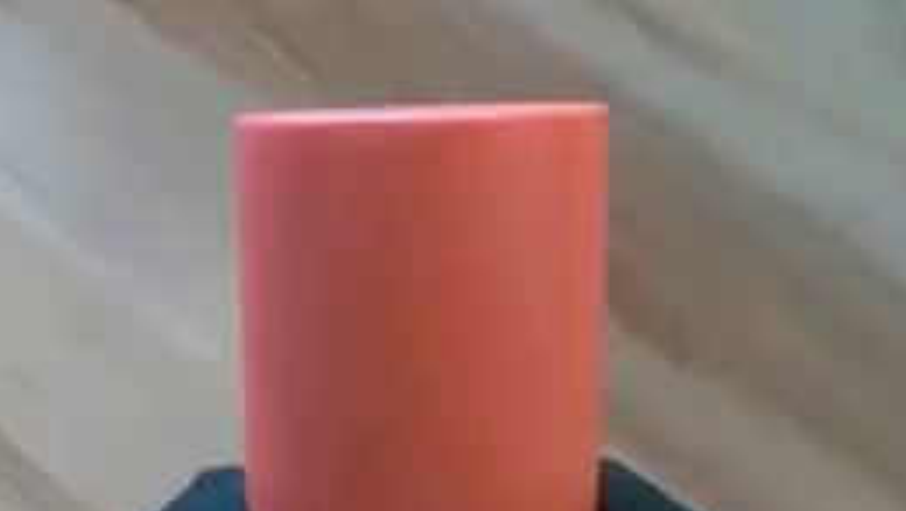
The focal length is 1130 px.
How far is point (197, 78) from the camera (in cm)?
20.7
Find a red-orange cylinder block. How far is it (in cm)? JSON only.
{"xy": [425, 211], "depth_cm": 8.1}
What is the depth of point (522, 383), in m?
0.085
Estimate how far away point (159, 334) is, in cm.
20.8
